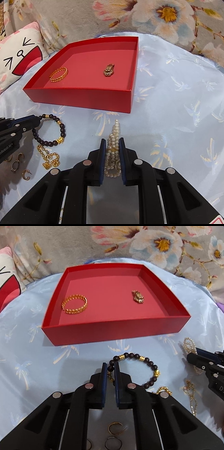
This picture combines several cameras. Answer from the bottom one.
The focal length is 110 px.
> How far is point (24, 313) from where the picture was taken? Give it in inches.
8.4 inches.
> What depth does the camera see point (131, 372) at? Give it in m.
0.136 meters.
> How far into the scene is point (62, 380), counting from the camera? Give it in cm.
12.2 centimeters.
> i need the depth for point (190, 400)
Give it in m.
0.103 meters.
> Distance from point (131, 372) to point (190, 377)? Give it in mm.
103 millimeters.
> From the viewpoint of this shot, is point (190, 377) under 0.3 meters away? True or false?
True.
